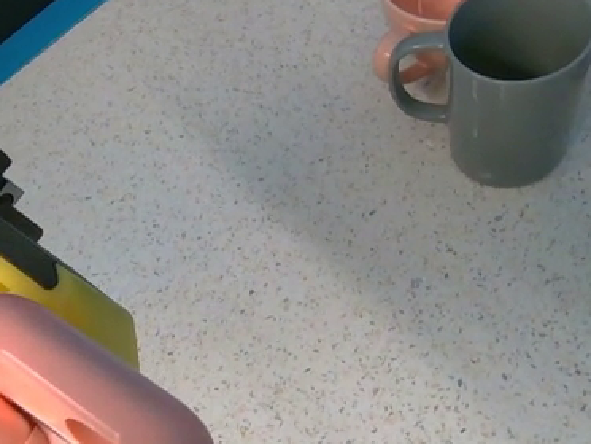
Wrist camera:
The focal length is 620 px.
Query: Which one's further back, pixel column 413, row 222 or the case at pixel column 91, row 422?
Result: Probably pixel column 413, row 222.
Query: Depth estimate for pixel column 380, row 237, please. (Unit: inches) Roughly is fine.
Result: Around 18 in.
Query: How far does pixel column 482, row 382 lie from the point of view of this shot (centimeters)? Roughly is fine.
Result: About 39 cm from the camera.
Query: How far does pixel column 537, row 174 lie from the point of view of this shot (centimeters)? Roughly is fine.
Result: The camera is 44 cm from pixel column 537, row 174.
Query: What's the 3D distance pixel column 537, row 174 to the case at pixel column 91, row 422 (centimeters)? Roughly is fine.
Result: approx 40 cm
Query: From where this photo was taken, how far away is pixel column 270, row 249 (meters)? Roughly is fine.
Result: Its depth is about 0.47 m.
